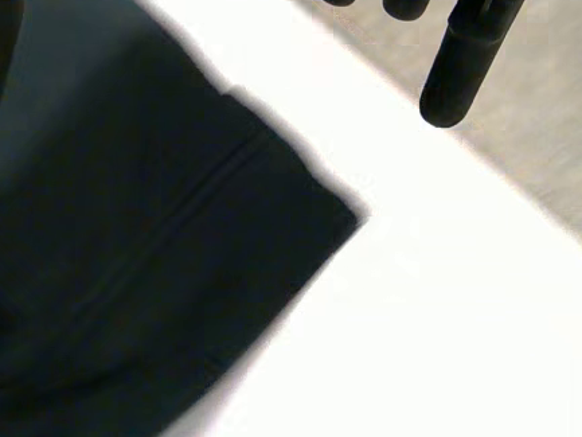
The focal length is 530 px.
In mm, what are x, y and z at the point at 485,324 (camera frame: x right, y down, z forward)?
(118, 64, 336)

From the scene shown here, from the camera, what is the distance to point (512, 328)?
1.164 feet

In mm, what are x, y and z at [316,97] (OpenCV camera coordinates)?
(21, -102, 447)

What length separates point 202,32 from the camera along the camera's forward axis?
0.398 meters

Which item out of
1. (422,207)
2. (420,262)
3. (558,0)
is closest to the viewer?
(420,262)

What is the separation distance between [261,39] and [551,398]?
351mm

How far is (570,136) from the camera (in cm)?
60.2

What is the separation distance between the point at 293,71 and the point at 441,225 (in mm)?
179

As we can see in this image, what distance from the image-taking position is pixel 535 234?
1.777 ft

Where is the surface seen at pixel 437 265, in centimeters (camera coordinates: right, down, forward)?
(9.4, 3.0, 35.4)

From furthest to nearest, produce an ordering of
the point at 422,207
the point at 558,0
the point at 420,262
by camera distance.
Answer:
1. the point at 558,0
2. the point at 422,207
3. the point at 420,262

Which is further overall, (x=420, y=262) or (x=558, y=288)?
(x=558, y=288)

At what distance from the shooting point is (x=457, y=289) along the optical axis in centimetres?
34.6

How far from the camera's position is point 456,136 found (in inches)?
25.35

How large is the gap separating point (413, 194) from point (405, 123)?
16.3 centimetres

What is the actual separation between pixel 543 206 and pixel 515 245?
0.193 metres

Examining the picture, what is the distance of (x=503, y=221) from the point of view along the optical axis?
510mm

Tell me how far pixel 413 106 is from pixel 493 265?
0.275 meters

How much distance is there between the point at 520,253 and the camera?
46.9cm

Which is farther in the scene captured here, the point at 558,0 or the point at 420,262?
the point at 558,0

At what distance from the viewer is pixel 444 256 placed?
36.9 cm

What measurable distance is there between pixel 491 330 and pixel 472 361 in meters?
0.040

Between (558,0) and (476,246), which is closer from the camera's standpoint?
(476,246)
